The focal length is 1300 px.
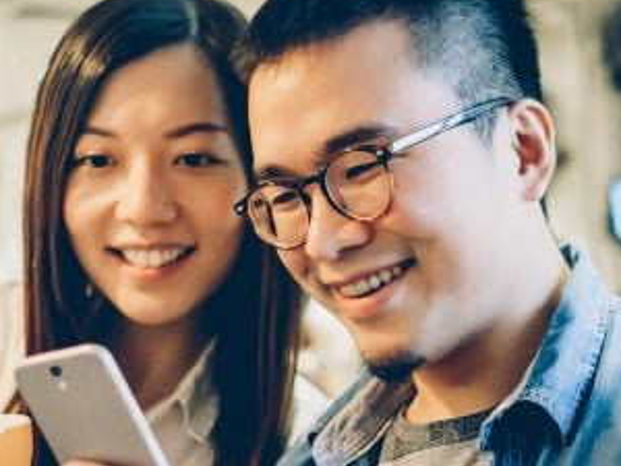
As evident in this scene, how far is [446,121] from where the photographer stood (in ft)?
3.82

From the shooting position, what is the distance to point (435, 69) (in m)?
1.18

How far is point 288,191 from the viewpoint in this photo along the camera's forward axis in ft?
3.86

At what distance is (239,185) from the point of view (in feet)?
4.80

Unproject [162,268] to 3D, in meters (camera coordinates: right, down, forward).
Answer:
(-0.16, 0.04, 1.44)

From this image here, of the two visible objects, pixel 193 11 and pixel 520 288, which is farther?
pixel 193 11

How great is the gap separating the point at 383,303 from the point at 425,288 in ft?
0.13

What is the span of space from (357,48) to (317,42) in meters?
0.04

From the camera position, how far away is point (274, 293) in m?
1.54

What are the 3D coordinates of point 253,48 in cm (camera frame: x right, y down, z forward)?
(-5, -18, 125)

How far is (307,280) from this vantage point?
1225mm

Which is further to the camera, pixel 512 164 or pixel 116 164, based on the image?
pixel 116 164

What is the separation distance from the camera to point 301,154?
3.78ft

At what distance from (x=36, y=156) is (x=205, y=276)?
0.83ft

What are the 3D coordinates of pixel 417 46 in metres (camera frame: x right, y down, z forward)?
(0.10, -0.17, 1.18)

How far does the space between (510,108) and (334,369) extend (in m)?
4.51

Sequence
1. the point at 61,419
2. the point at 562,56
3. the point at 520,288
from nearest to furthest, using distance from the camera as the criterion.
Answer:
the point at 61,419 → the point at 520,288 → the point at 562,56

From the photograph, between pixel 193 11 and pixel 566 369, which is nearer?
pixel 566 369

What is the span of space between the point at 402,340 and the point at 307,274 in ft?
0.42

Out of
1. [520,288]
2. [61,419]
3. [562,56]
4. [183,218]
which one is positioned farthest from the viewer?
[562,56]

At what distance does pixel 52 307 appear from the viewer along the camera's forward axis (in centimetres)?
156

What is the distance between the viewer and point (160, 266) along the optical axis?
144 cm

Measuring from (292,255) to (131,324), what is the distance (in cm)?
50
